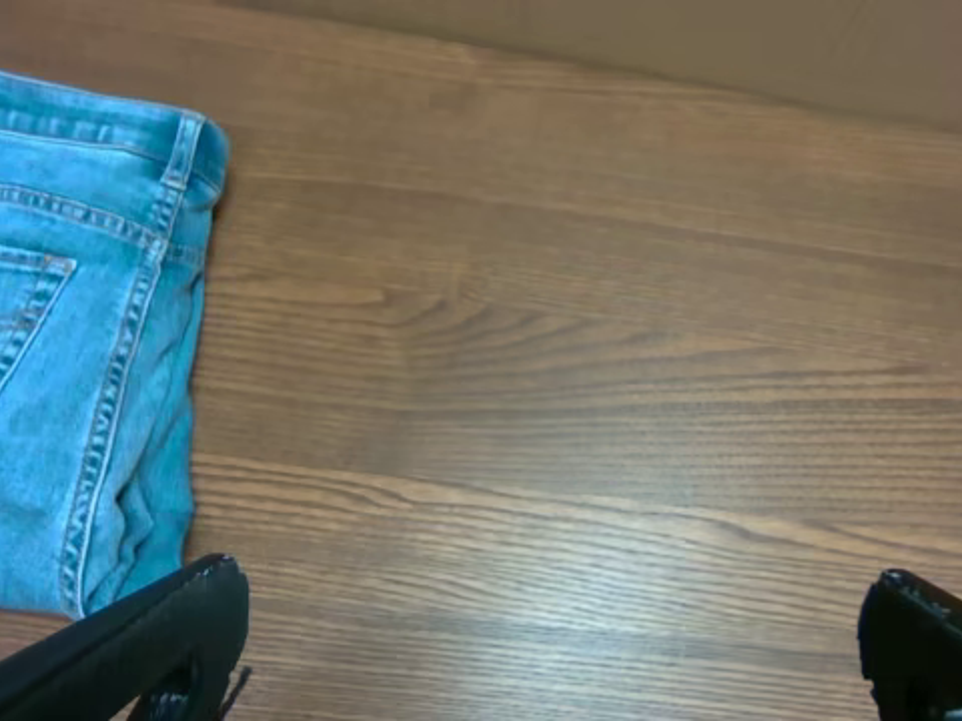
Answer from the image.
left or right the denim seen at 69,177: left
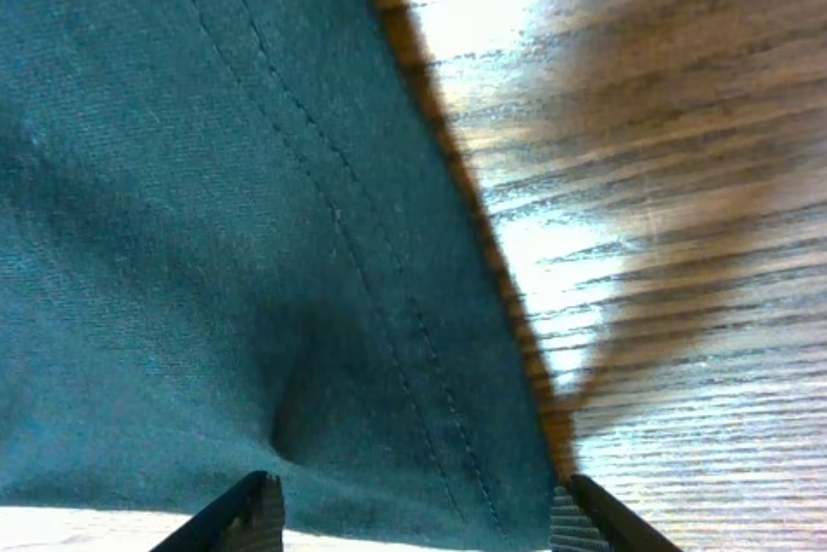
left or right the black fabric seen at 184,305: left
